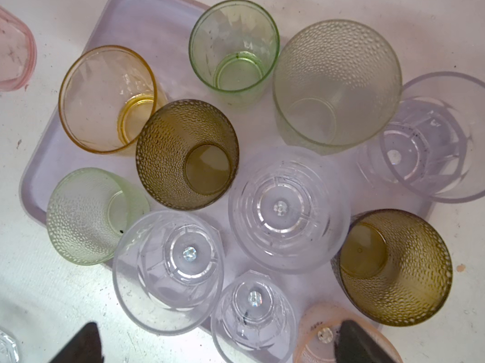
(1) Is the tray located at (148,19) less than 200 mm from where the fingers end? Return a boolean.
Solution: false
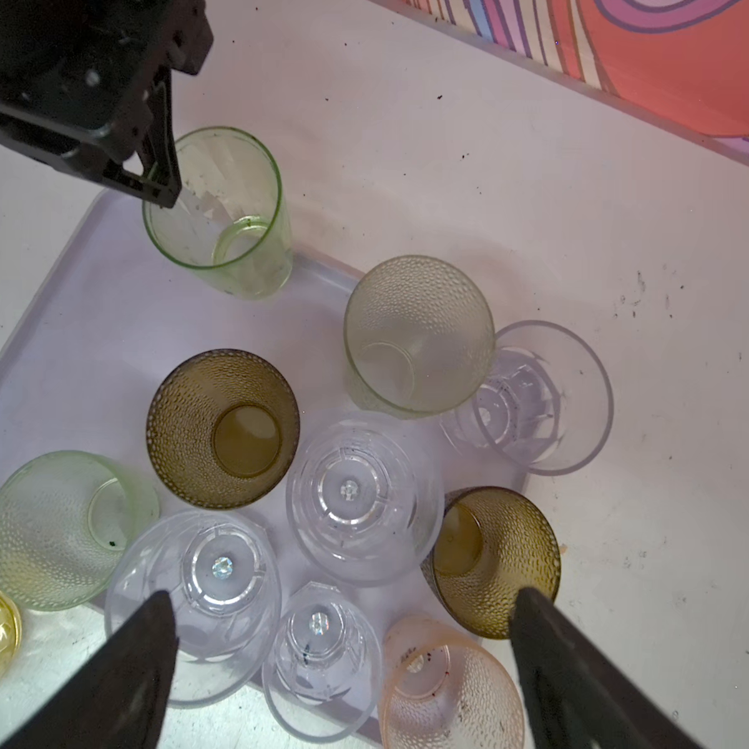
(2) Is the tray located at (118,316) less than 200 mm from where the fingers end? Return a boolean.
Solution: false
